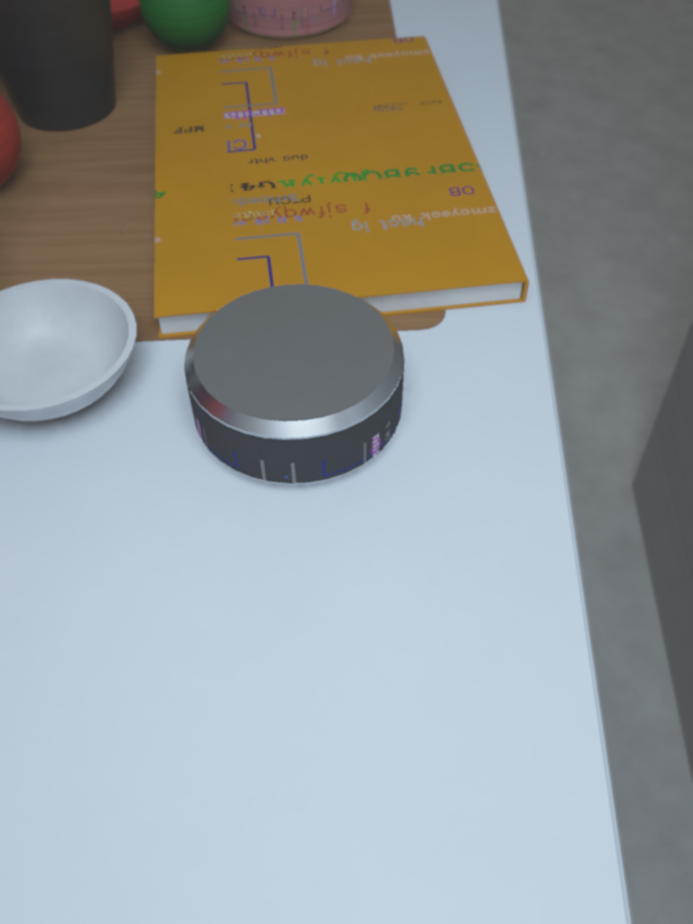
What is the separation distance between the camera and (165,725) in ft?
0.919

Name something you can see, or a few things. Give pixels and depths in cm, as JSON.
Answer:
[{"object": "book", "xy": [320, 182], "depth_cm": 45.2}]

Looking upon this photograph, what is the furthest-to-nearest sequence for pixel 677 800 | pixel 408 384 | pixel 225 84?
pixel 677 800 > pixel 225 84 > pixel 408 384

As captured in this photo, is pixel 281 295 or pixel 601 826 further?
pixel 281 295

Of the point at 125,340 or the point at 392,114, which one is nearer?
the point at 125,340

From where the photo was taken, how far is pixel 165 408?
0.369 meters

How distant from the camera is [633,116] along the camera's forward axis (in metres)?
1.788

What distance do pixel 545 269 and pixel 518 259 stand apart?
1.119 metres

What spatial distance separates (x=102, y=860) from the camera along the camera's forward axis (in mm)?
254

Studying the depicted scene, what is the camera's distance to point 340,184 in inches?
17.74

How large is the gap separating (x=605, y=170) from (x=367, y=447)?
4.953ft

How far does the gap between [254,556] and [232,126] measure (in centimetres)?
27.7

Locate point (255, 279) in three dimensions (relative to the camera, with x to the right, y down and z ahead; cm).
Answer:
(-4.1, -8.3, 40.2)

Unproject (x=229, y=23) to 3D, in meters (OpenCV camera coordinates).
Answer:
(-0.079, -0.295, 0.600)

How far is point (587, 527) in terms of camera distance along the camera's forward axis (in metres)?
1.136

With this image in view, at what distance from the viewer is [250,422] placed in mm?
318

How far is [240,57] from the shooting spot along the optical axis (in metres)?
0.541

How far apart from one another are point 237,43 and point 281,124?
0.428 ft
